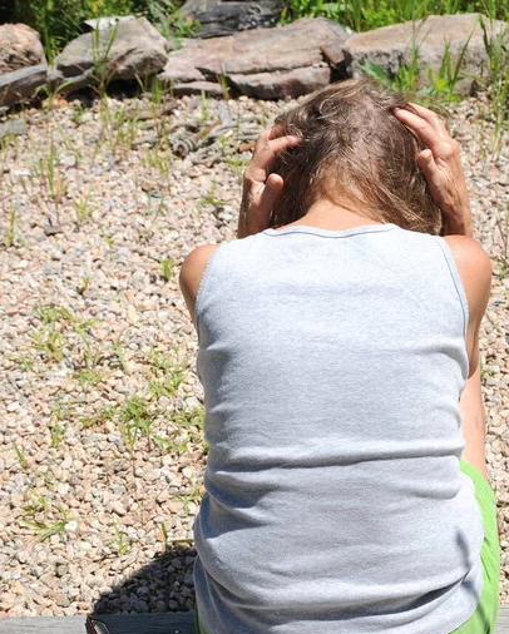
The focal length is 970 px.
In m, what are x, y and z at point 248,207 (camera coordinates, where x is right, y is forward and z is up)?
(-0.01, 2.12, 0.24)

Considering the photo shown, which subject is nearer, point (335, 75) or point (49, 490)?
point (49, 490)

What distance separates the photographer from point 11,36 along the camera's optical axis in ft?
13.8

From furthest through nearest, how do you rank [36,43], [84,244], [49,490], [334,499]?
[36,43] → [84,244] → [49,490] → [334,499]

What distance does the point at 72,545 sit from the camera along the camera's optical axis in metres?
2.52

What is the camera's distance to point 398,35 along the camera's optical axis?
419 centimetres

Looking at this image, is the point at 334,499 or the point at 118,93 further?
the point at 118,93

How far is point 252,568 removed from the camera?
1551 mm

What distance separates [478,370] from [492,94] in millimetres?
2156

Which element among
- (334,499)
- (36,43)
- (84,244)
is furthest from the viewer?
(36,43)

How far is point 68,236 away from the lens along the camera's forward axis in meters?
3.53

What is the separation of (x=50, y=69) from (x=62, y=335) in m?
1.60

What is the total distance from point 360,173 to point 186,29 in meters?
3.13

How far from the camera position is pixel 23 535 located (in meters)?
2.54

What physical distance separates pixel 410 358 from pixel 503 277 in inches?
74.1

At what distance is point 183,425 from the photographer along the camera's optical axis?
282 cm

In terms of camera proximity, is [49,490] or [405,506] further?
[49,490]

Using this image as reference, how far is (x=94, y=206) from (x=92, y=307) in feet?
1.86

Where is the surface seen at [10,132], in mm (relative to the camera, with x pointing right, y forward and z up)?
(-1016, 4041, 770)

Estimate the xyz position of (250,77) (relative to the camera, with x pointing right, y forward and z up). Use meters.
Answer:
(-0.02, 4.21, 1.04)

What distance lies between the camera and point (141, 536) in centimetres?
254

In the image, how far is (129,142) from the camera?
12.8 feet

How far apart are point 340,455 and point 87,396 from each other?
157 centimetres
